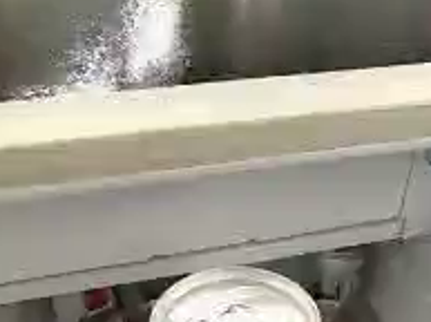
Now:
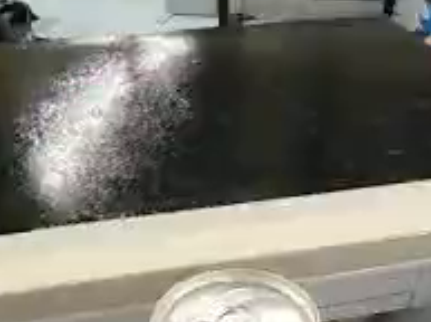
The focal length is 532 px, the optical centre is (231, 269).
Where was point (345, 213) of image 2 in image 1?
[329, 88]
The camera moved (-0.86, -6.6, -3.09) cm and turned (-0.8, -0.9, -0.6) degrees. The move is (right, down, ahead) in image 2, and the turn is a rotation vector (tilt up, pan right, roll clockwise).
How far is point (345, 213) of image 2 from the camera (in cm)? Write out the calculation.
Same point in image 1: (329, 88)
Lens distortion: small
With the camera's turn undone = (329, 88) rotated by (0.8, 0.9, 0.6) degrees = (340, 80)
Shift in y = 80 - 213 = -133 px
Pixels from centre = 80 - 269 = -189 px
Depth = (focal length * move down - pixels from centre * move ahead) / shift = (532 * (-6.6) - (-189) * (-3.09)) / (-133) = (-3511.2 - 584.01) / (-133) = -4095.21 / (-133) = 30.8 cm
